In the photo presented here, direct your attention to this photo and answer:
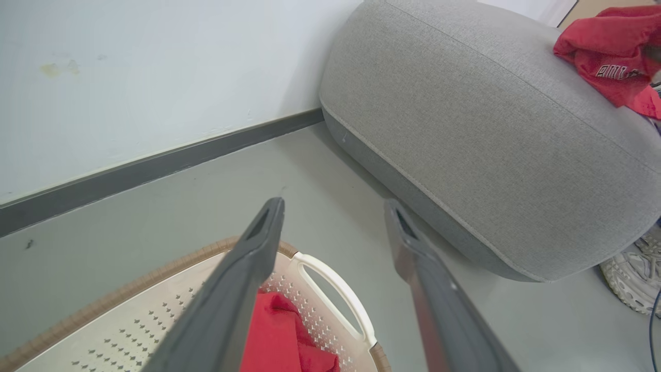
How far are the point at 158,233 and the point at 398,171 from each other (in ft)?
1.321

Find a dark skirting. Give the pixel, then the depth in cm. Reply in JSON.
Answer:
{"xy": [155, 165], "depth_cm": 40.0}

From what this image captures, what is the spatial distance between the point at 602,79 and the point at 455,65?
0.195 meters

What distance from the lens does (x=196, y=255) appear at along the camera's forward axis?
222 millimetres

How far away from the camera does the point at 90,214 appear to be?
350 mm

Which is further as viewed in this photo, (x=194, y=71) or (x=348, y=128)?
(x=348, y=128)

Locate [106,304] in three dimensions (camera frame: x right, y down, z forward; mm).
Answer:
(-170, 79, 180)

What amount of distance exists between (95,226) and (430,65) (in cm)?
53.6

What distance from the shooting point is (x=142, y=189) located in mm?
398

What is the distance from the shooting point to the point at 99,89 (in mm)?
280

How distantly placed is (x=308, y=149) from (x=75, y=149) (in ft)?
1.286

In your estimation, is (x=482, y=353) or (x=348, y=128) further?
(x=348, y=128)

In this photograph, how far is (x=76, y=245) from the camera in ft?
1.053

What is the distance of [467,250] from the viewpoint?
45.3 cm

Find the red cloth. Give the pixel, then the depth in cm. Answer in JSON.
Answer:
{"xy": [273, 331], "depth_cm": 24.1}

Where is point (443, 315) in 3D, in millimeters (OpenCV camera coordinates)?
(34, 35, 74)

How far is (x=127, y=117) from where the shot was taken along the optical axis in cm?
32.4

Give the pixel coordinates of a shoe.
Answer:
(632,279)

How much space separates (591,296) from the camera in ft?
1.849

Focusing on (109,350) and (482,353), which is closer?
(482,353)
